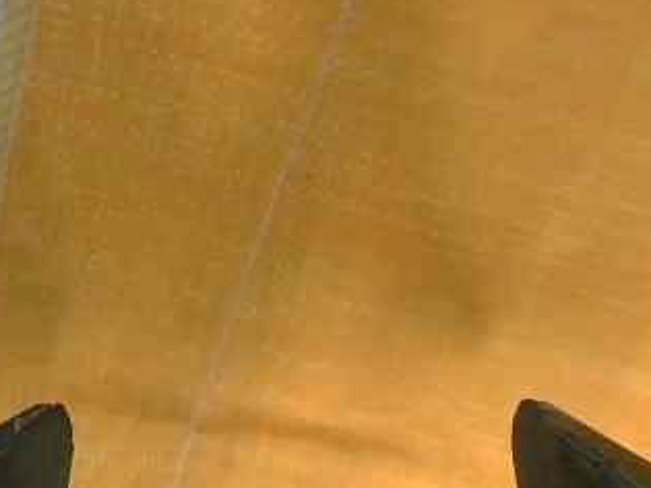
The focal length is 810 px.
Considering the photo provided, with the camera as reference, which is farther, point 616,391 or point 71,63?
point 616,391

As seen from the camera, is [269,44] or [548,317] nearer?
[269,44]

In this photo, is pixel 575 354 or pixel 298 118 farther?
pixel 575 354

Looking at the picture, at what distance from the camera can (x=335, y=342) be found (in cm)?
16.1

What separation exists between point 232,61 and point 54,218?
4.4 centimetres

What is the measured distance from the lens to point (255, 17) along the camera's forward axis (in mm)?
136

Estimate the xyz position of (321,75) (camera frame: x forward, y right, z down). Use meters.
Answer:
(0.140, -0.001, -0.028)

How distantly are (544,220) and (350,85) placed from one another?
45 mm

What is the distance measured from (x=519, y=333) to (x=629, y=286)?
0.023 meters

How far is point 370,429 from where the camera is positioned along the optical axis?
170 millimetres

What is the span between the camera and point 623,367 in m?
0.168

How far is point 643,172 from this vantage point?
0.496ft

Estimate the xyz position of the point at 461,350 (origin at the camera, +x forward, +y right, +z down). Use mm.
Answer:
(164, 27, 22)

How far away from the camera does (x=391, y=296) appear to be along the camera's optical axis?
15.8cm

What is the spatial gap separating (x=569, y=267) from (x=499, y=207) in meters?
0.020

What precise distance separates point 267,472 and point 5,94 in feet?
0.306

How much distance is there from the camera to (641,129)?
14.8 centimetres

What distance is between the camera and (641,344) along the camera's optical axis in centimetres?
16.6

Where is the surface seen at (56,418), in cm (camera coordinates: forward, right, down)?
(13.7, -4.7, 3.1)

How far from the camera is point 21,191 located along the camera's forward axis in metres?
0.145
